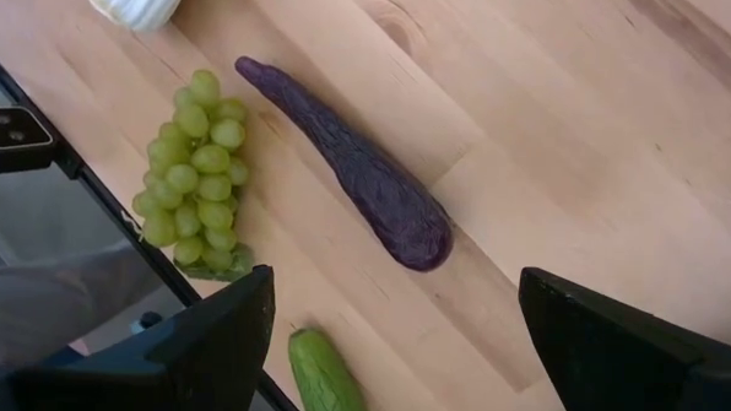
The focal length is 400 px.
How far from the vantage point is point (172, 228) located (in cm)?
24.9

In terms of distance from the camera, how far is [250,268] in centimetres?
28.9

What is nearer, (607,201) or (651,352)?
(651,352)

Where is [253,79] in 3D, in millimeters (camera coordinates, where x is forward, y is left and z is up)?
(237, 67, 75)

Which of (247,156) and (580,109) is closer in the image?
(580,109)

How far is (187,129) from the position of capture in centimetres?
23.3

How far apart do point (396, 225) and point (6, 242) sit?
240.3 centimetres

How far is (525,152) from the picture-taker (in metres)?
0.21

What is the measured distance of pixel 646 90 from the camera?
18.5 cm

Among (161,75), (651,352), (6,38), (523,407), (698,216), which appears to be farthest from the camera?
(6,38)

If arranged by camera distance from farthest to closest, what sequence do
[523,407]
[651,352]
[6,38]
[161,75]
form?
[6,38]
[161,75]
[523,407]
[651,352]

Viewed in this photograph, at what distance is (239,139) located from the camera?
242mm

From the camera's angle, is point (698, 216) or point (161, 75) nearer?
point (698, 216)

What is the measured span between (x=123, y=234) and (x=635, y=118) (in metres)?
0.37

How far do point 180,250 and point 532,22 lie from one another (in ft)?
0.79

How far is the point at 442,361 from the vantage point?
25.4 cm

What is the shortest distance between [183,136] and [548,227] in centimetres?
21.6

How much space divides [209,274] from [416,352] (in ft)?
0.48

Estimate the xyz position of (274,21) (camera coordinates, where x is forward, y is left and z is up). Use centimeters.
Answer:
(24.4, 5.6, 11.2)

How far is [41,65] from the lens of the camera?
32.7 cm

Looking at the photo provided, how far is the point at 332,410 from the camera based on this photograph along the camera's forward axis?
25.8 cm

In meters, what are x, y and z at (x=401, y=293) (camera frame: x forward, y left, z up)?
(0.254, -0.023, -0.057)

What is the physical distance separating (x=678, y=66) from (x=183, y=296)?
1.165 ft
